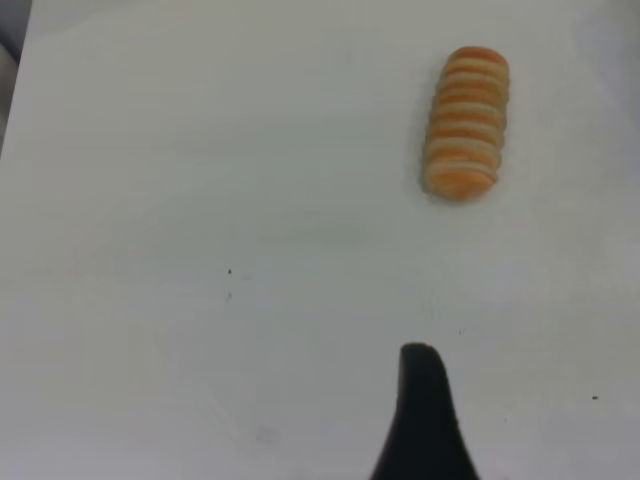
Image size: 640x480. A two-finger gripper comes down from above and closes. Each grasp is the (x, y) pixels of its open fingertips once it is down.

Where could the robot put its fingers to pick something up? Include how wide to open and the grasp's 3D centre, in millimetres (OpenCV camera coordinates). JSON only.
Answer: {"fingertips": [[416, 120], [514, 134]], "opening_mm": 85, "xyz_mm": [122, -106, 542]}

